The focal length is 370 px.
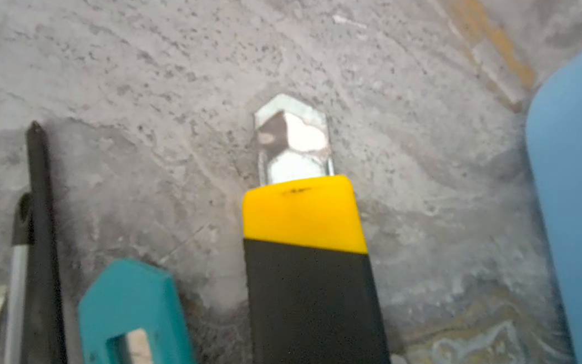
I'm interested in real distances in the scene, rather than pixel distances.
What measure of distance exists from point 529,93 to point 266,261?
8.5cm

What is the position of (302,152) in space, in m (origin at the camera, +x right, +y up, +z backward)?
(0.003, 0.007, -0.101)

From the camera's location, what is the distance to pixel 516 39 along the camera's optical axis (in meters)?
0.102

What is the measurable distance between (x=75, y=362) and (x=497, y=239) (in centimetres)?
11.7

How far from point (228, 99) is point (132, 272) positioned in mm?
49

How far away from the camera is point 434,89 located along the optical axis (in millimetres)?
103

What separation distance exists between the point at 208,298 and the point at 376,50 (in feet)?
0.261

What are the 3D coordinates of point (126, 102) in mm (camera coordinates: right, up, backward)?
(-45, 21, -111)

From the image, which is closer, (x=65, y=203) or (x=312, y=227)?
(x=312, y=227)

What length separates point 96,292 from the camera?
98mm

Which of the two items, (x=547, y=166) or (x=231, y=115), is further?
(x=231, y=115)

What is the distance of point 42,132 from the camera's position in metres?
0.111

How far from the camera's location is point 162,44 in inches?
4.40

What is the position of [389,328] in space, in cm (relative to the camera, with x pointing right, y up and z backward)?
(2.7, -3.7, -9.8)

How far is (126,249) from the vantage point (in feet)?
0.351

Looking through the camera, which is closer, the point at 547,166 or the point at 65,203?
the point at 547,166

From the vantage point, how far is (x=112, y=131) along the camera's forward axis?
11.1cm

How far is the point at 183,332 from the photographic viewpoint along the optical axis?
0.094 meters

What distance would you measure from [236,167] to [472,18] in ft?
0.259

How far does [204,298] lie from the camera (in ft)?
0.340

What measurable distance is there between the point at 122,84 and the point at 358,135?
0.223 feet
